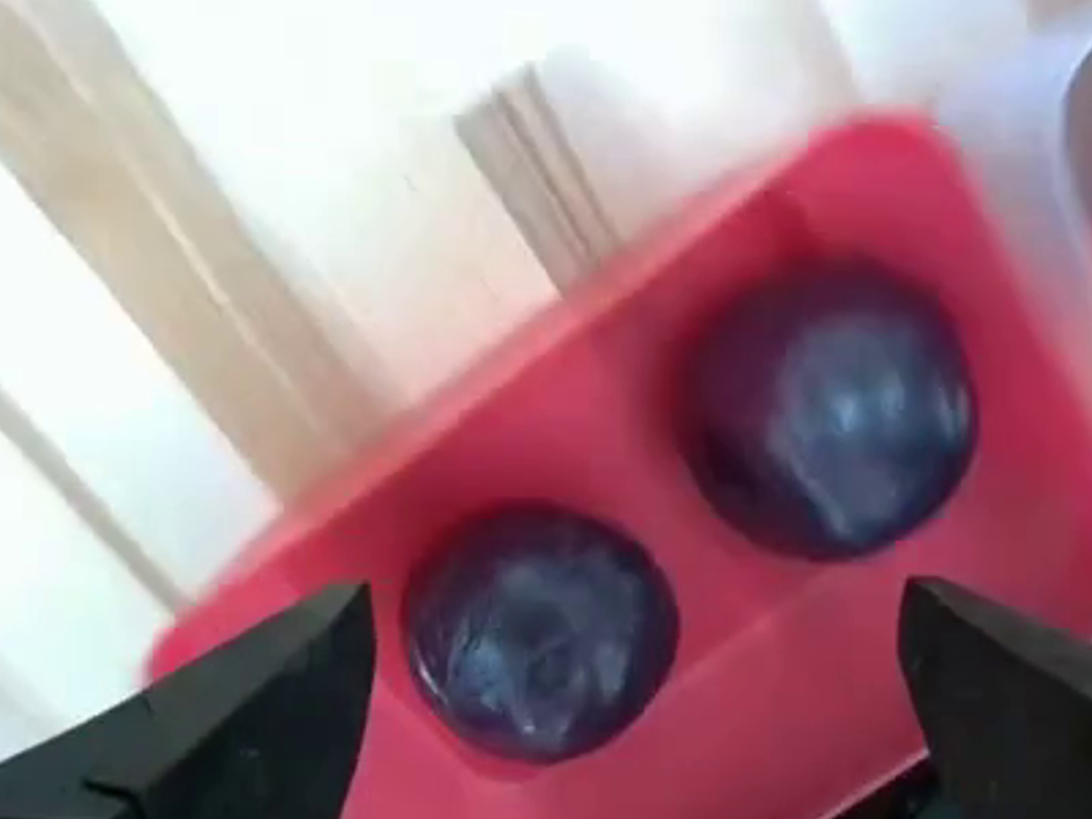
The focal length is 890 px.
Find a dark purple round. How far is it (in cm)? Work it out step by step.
Location: (536, 612)
Edge pixels: (447, 722), (630, 539)
Size in pixels = √((630 − 447)² + (722 − 539)²) = 259 px
Physical size ≈ 5.7 cm
Depth = focal length × physical size ÷ size in pixels = 890 × 5.7 ÷ 259 = 19.6 cm
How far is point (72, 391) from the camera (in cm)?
21.2
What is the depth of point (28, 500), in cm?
21.9
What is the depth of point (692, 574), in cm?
24.4
